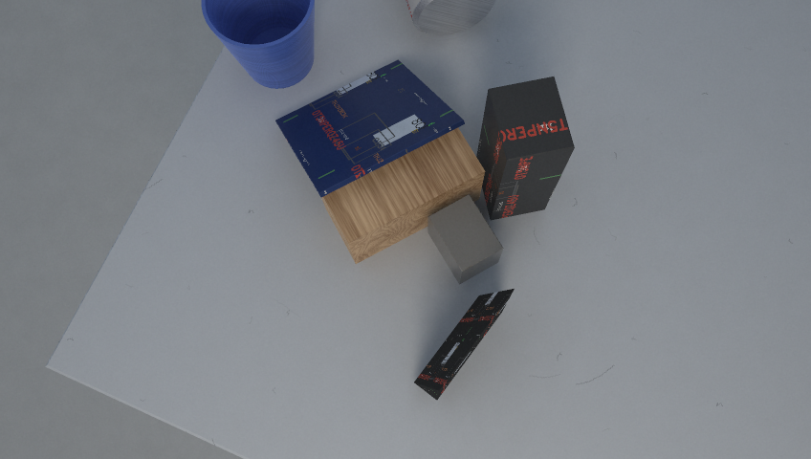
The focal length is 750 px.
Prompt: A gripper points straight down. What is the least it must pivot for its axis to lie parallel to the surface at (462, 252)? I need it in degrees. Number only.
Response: 90

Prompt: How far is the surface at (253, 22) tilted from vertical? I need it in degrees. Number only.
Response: 9

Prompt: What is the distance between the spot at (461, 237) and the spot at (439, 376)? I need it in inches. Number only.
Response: 4.3

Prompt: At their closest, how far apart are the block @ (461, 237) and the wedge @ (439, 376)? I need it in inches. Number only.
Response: 0.6

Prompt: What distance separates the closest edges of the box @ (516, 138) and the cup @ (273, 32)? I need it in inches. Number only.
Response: 6.1

